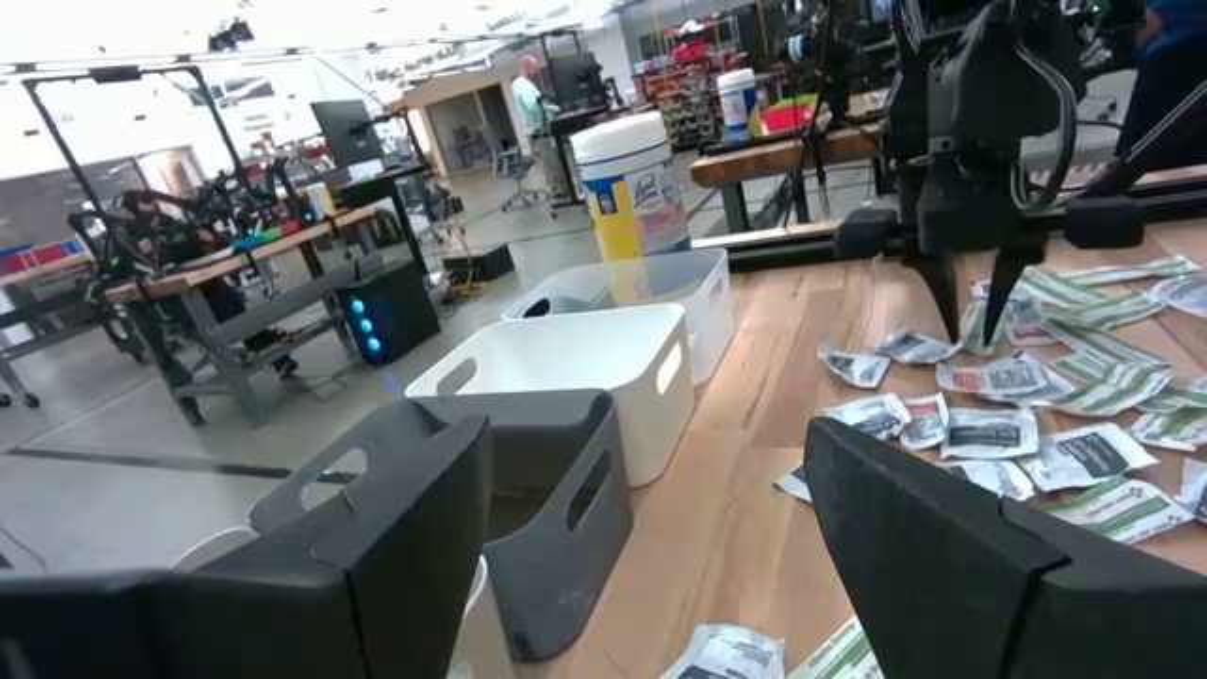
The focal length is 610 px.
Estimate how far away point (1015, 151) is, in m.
0.364
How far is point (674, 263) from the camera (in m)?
0.621
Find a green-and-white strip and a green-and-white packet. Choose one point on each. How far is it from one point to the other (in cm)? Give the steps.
Green-and-white strip: at (1128, 308), depth ≈ 45.7 cm
Green-and-white packet: at (1124, 510), depth ≈ 29.1 cm
Difference in the image plane ≈ 18.1 cm
Depth difference = 45.7 - 29.1 = 16.6 cm
Total distance = sqrt(difference in the image plane^2 + depth difference^2) = sqrt(18.1^2 + 16.6^2) = 24.6 cm
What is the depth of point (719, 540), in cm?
35.0
